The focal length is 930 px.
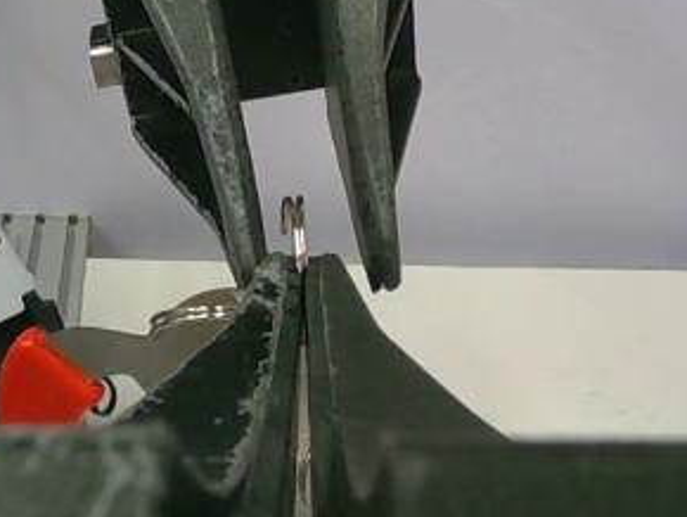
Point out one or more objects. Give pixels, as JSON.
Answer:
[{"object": "keyring", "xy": [294, 216]}]

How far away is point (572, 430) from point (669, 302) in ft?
0.75

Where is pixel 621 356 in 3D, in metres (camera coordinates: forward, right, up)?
(0.818, 0.241, -0.083)

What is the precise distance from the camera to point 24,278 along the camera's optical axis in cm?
52.6

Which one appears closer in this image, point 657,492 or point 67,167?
point 657,492

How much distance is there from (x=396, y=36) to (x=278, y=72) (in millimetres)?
31

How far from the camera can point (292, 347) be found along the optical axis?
10.6cm

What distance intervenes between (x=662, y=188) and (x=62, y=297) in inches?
23.65

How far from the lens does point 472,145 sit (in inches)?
34.75

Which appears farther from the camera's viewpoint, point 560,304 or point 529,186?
point 529,186

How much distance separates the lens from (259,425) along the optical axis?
82 mm

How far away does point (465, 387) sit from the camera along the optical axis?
756 mm

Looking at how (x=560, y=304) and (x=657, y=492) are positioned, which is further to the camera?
(x=560, y=304)

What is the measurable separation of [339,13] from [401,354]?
8.5 cm

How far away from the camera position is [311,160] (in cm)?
86.7

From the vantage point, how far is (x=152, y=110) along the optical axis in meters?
0.21

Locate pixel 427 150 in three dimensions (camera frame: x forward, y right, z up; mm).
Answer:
(878, 80, 104)

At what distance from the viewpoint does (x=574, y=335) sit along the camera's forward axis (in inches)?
32.77
